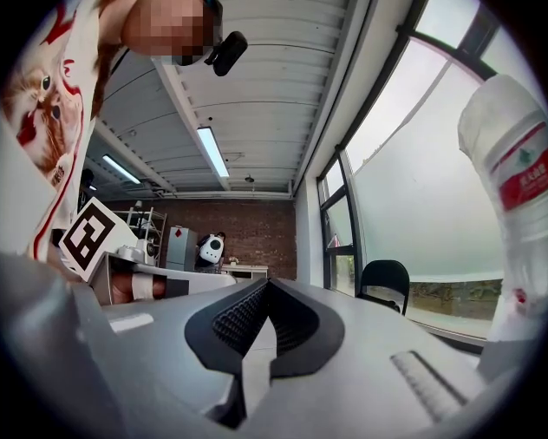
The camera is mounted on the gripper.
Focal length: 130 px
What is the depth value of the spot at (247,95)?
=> It's 1.2 metres away.
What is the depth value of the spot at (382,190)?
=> It's 1.0 metres away.
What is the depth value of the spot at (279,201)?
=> It's 3.5 metres away.
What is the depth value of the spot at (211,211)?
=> It's 3.3 metres away.
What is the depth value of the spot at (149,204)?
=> It's 3.2 metres away.
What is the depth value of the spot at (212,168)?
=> It's 2.3 metres away.
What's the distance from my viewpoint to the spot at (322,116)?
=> 1.3 metres.
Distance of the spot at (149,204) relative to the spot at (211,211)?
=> The distance is about 2.3 metres.
